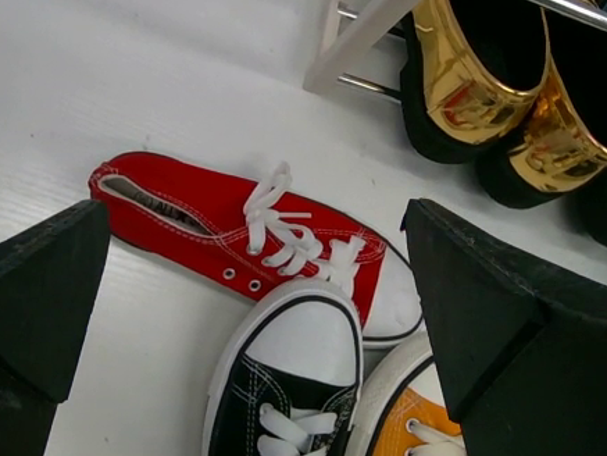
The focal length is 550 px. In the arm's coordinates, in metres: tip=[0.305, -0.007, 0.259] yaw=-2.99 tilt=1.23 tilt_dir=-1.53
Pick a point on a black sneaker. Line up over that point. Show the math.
Black sneaker: pixel (284, 388)
Where the gripper would land: (165, 283)
Error right in the image ≈ 0.066 m
Error up in the image ≈ -0.064 m
Image right, in the arm's axes = (cos(yaw), sin(yaw)) = (cos(-2.99), sin(-2.99)) = (-0.989, -0.151)
Image up, in the arm's axes = (-sin(yaw), cos(yaw)) = (0.151, -0.989)
Move = error right * image right + error up * image up = 0.066 * (-0.989, -0.151) + (-0.064) * (0.151, -0.989) = (-0.075, 0.053) m
New position = tip + move = (0.305, -0.007) + (-0.075, 0.053) = (0.230, 0.046) m
Distance to move = sqrt((-0.075)^2 + 0.053^2) = 0.092 m
Lined up already (within 0.02 m)? 0.092 >= 0.02, so no
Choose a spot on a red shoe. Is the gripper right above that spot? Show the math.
Red shoe: pixel (210, 221)
Where the gripper would land: (165, 283)
Error right in the image ≈ 0.022 m
Error up in the image ≈ 0.035 m
Image right, in the arm's axes = (cos(yaw), sin(yaw)) = (cos(-2.99), sin(-2.99)) = (-0.989, -0.151)
Image up, in the arm's axes = (-sin(yaw), cos(yaw)) = (0.151, -0.989)
Move = error right * image right + error up * image up = 0.022 * (-0.989, -0.151) + 0.035 * (0.151, -0.989) = (-0.016, -0.038) m
New position = tip + move = (0.305, -0.007) + (-0.016, -0.038) = (0.289, -0.045) m
Distance to move = sqrt((-0.016)^2 + (-0.038)^2) = 0.041 m
Lined up (within 0.02 m)? 0.041 >= 0.02, so no
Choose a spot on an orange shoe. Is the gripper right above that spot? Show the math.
Orange shoe: pixel (404, 434)
Where the gripper would land: (165, 283)
Error right in the image ≈ 0.150 m
Error up in the image ≈ -0.095 m
Image right, in the arm's axes = (cos(yaw), sin(yaw)) = (cos(-2.99), sin(-2.99)) = (-0.989, -0.151)
Image up, in the arm's axes = (-sin(yaw), cos(yaw)) = (0.151, -0.989)
Move = error right * image right + error up * image up = 0.150 * (-0.989, -0.151) + (-0.095) * (0.151, -0.989) = (-0.163, 0.071) m
New position = tip + move = (0.305, -0.007) + (-0.163, 0.071) = (0.142, 0.064) m
Distance to move = sqrt((-0.163)^2 + 0.071^2) = 0.178 m
Lined up (within 0.02 m)? 0.178 >= 0.02, so no
